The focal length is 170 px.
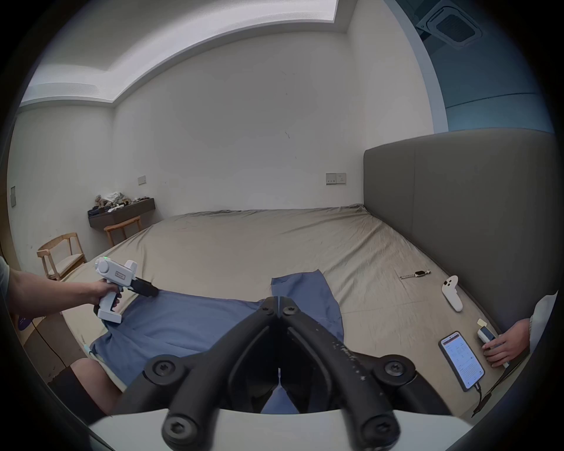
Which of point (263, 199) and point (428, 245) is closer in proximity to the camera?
point (428, 245)

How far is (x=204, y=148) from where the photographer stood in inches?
53.61

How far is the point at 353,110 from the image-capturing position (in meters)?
1.119

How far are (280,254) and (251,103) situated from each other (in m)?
1.323

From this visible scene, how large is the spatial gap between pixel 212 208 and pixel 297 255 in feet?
3.899

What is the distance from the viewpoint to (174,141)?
1.355 metres

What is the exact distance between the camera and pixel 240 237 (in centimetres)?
90.2

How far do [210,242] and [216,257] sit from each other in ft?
0.613

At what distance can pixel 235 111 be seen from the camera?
1.226 metres

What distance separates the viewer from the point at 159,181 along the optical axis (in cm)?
151.4

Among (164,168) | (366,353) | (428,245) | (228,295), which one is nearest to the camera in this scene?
(366,353)

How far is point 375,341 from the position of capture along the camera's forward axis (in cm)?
26.9

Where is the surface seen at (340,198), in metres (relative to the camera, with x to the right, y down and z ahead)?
(0.508, -0.245, 1.392)

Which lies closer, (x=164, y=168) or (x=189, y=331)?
(x=189, y=331)

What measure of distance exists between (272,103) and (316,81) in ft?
1.458

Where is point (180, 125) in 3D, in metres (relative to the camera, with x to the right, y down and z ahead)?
(-1.045, -1.032, 1.293)

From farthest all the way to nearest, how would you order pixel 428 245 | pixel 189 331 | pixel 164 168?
pixel 164 168 → pixel 428 245 → pixel 189 331

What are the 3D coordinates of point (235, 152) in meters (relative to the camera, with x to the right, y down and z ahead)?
(-0.417, -0.657, 1.355)

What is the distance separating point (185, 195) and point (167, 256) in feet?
3.388

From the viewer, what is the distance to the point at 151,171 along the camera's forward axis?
58.46 inches

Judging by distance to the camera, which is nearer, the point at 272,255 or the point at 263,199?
the point at 272,255

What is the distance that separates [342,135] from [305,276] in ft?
4.038

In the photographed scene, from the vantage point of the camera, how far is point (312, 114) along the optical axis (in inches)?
46.54
